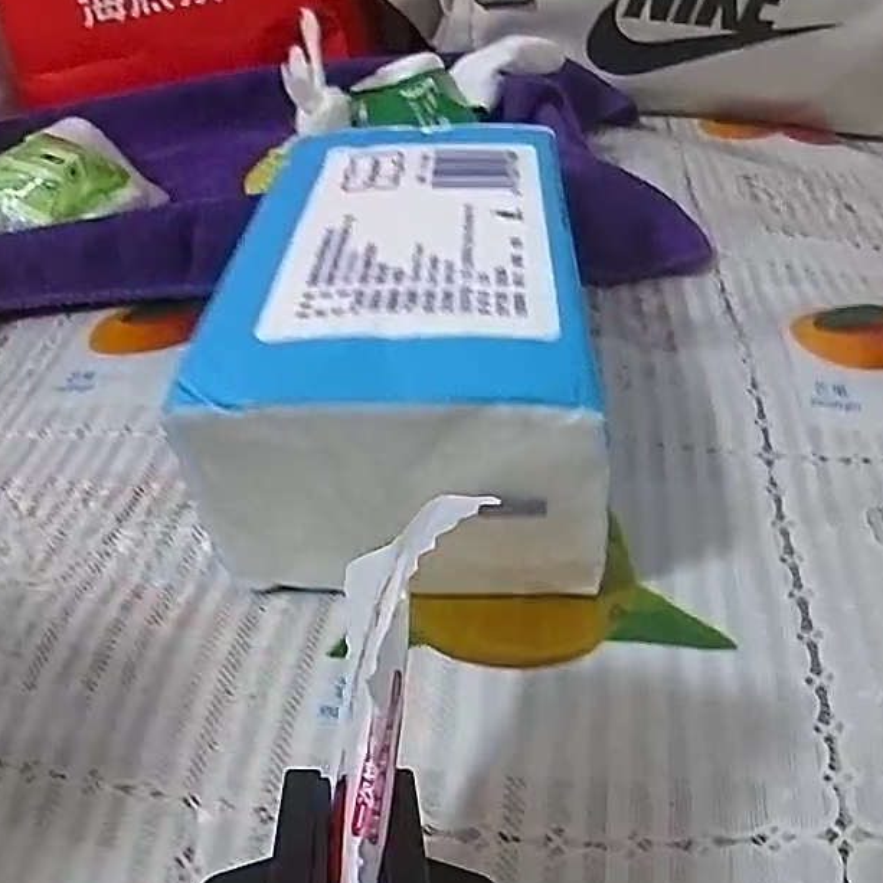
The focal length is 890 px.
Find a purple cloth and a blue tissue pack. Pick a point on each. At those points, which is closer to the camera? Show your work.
Purple cloth: at (196, 139), depth ≈ 45.4 cm
Blue tissue pack: at (388, 346), depth ≈ 17.6 cm
Comparison: 17.6 < 45.4
Closer: blue tissue pack
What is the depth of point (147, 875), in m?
0.16
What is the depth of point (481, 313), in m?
0.18
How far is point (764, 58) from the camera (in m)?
0.39
